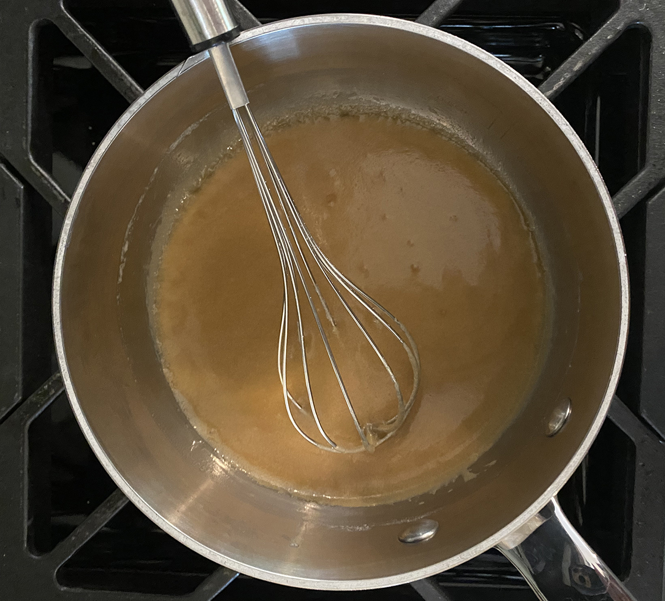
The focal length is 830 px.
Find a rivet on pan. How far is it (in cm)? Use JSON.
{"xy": [419, 531], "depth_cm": 30.1}
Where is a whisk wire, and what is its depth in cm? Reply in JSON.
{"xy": [333, 278], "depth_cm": 31.9}
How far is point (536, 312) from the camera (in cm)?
31.2
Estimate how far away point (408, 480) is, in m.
0.318
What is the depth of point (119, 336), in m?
0.311
